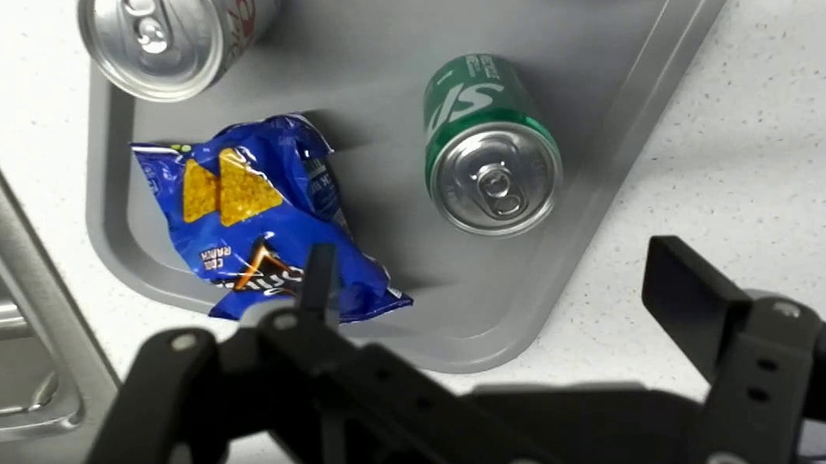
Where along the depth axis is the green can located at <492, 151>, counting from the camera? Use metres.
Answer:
0.224 metres.
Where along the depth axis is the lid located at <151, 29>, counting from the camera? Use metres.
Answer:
0.210 metres.
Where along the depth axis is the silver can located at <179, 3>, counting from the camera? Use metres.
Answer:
0.206 metres.
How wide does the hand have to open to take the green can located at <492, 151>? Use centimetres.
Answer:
5.2 centimetres.
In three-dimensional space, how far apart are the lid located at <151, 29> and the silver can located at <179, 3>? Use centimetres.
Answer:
1.5 centimetres.
